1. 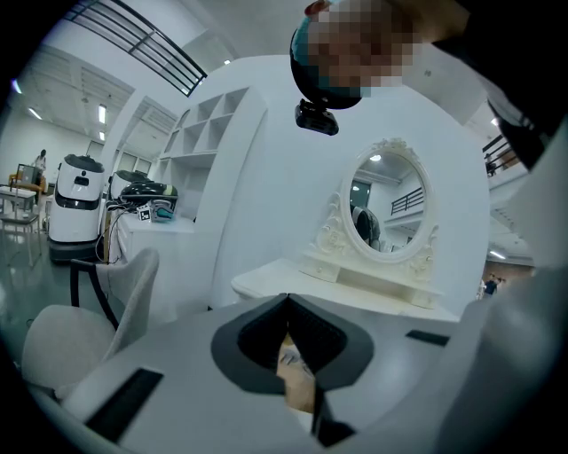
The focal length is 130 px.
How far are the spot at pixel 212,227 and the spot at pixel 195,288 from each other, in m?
0.459 m
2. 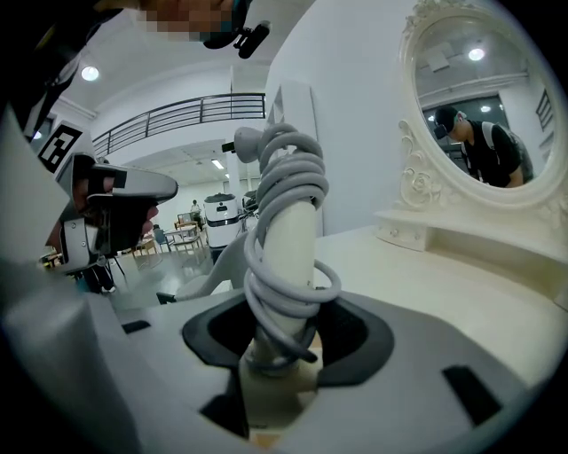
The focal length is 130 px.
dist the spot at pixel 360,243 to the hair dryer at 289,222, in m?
0.405 m
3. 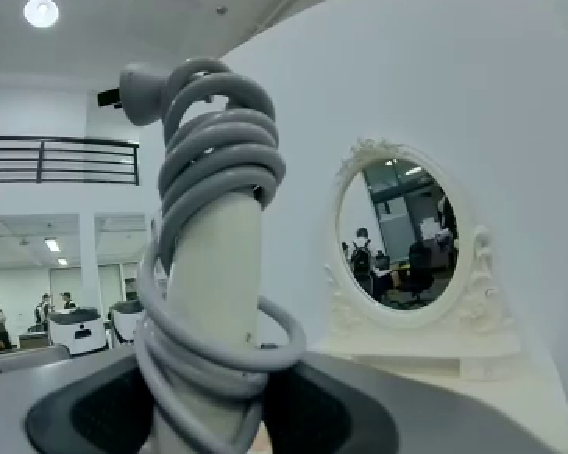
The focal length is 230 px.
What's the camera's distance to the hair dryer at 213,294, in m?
0.080 m
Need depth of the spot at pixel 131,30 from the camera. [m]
2.830 m
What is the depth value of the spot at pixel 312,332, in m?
1.128 m
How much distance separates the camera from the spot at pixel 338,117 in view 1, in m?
0.717 m
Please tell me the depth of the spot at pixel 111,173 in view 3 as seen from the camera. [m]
3.052 m
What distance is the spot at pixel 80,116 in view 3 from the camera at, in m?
2.949 m
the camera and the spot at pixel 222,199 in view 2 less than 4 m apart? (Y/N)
Y
